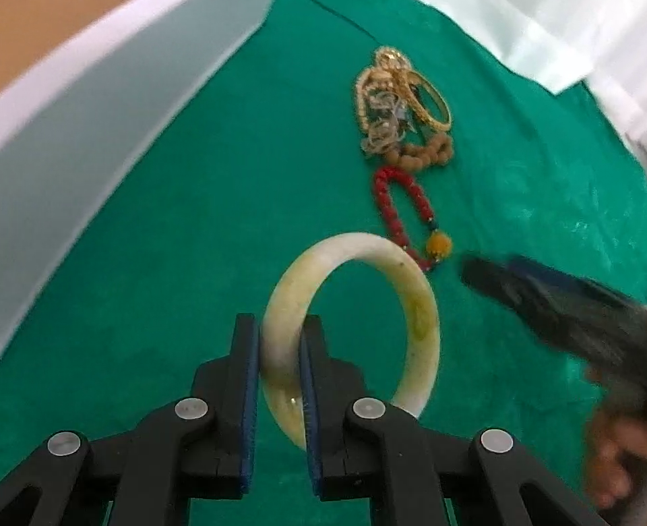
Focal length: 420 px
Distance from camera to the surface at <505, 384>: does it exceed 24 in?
Nope
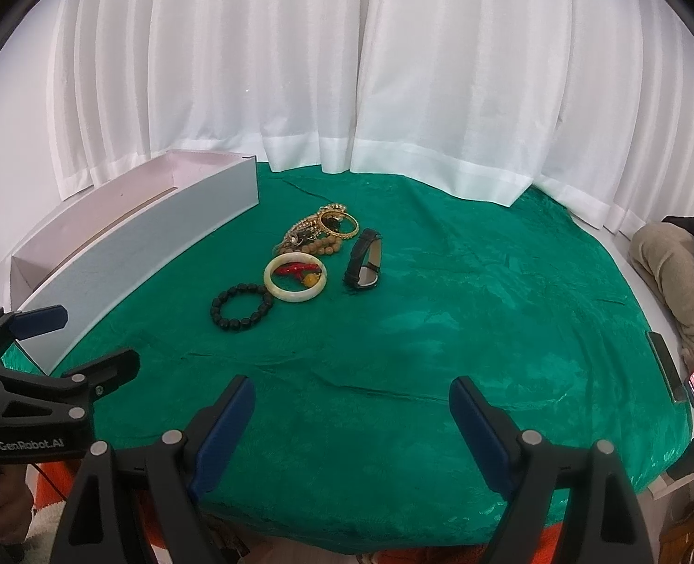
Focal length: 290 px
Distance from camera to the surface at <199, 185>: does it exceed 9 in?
Yep
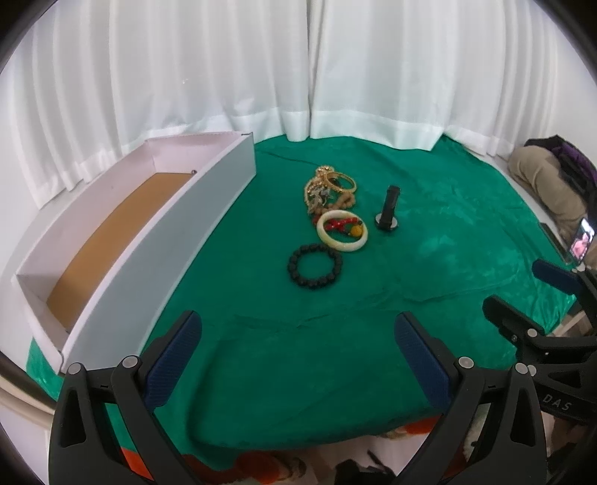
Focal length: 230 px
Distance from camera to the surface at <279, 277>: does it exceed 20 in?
Nope
